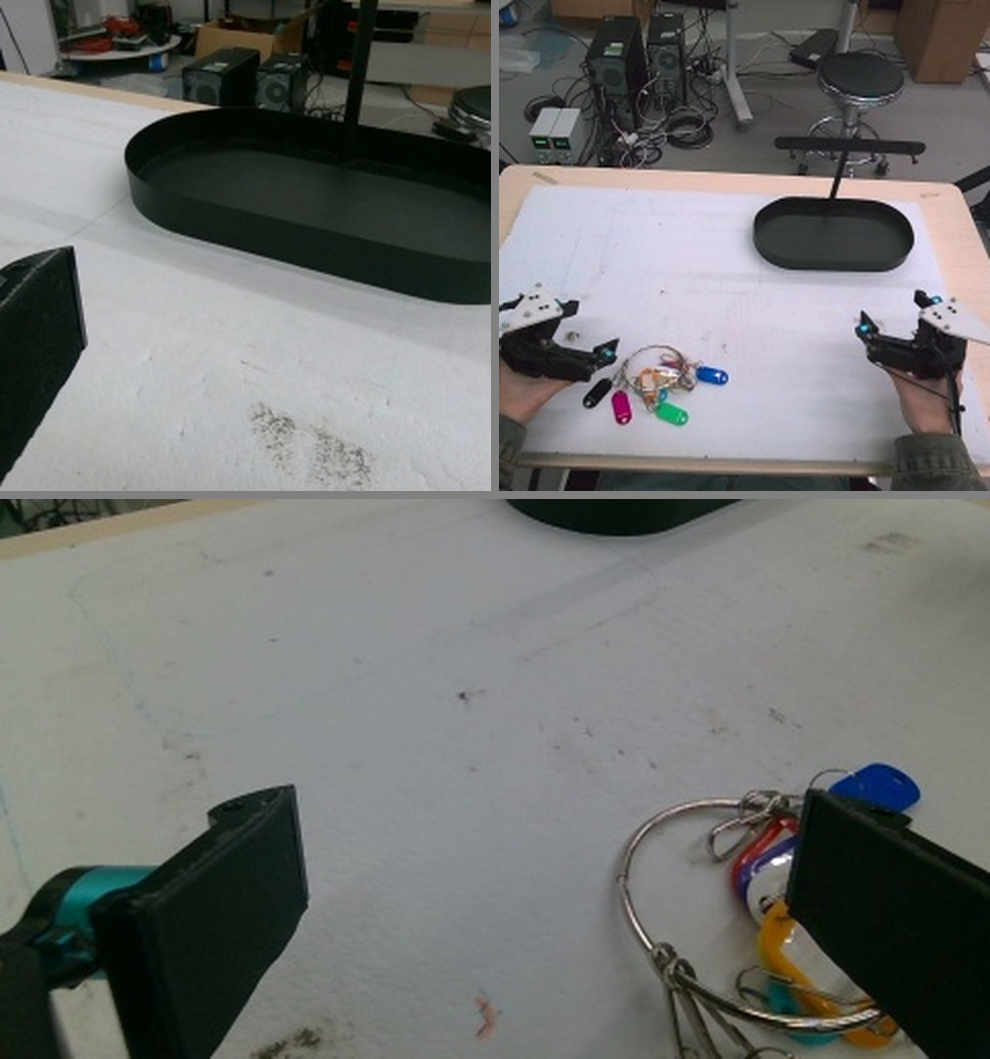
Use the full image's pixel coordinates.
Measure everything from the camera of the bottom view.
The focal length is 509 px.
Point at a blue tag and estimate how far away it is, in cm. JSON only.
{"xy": [875, 787], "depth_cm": 20.0}
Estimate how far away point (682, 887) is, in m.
0.175
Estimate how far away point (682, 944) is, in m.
0.162
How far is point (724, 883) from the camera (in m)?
0.177
